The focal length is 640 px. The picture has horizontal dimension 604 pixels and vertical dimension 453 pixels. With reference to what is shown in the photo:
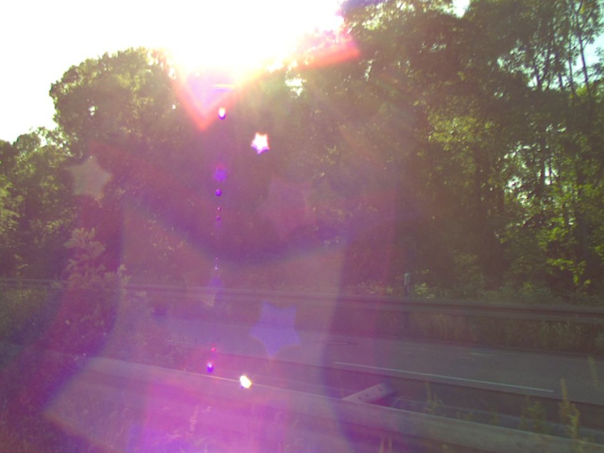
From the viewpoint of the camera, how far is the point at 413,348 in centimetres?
1178

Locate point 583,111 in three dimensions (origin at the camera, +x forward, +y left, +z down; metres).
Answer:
(27.00, -10.84, -4.39)

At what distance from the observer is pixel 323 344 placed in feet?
39.4

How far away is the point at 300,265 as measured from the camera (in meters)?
21.5

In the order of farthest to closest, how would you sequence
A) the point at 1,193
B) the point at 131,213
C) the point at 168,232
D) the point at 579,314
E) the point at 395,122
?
the point at 1,193 → the point at 395,122 → the point at 168,232 → the point at 131,213 → the point at 579,314

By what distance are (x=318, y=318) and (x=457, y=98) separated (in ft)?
58.6

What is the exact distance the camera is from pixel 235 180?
752 inches

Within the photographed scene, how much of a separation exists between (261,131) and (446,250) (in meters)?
12.5

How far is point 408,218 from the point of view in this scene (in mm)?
31249

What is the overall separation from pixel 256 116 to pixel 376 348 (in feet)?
34.5

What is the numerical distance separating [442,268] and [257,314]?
16817mm

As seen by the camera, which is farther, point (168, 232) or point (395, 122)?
point (395, 122)

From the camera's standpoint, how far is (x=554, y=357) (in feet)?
36.7

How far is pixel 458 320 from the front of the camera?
43.2 feet

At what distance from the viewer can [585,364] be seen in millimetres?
10555

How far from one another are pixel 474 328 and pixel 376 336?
1.88 meters

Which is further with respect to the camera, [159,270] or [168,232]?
[168,232]

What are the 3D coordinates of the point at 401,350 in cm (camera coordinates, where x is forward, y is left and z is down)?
(1151, -171, 212)

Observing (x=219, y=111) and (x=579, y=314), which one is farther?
(x=219, y=111)

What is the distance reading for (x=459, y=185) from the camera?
99.0 ft

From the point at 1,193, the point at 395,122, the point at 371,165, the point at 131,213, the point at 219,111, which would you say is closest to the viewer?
the point at 219,111

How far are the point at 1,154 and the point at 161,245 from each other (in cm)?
6096

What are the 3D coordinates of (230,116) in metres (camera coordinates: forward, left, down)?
(18.76, 2.14, -3.14)
